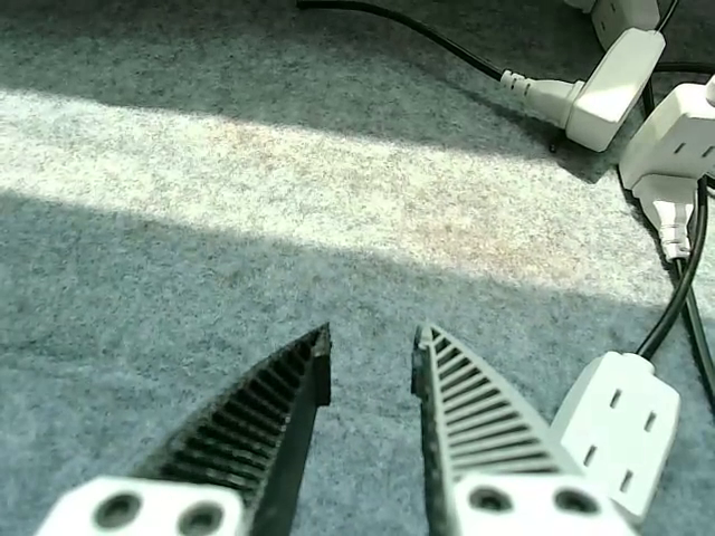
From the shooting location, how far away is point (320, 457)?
165mm

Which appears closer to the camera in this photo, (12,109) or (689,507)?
(689,507)

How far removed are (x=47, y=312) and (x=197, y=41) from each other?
0.164 meters

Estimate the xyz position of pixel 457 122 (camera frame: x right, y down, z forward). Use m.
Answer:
(0.050, -0.073, 0.252)

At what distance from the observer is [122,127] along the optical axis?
0.768 feet

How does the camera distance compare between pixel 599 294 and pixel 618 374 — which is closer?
pixel 618 374

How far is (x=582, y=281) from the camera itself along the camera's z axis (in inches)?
8.17

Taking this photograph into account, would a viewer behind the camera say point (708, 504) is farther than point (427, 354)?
Yes

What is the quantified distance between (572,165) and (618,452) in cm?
13.9

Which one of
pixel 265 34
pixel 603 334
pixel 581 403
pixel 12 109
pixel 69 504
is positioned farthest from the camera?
pixel 265 34

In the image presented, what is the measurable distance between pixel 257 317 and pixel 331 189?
2.71 inches

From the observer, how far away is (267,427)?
0.311 ft

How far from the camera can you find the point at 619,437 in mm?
155

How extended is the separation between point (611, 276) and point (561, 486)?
0.155m

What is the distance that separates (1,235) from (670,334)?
266 millimetres

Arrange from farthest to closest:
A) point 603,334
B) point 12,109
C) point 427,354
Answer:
point 12,109 → point 603,334 → point 427,354

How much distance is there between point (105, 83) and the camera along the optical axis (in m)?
0.249

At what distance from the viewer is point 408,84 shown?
0.868ft

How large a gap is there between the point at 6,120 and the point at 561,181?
0.258 m

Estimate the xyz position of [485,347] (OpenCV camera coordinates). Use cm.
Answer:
(4.8, 3.0, 18.9)

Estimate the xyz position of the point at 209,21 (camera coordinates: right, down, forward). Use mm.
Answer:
(-82, -136, 280)

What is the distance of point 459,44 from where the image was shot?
0.285 meters

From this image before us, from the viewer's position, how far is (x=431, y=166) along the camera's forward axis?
235 mm
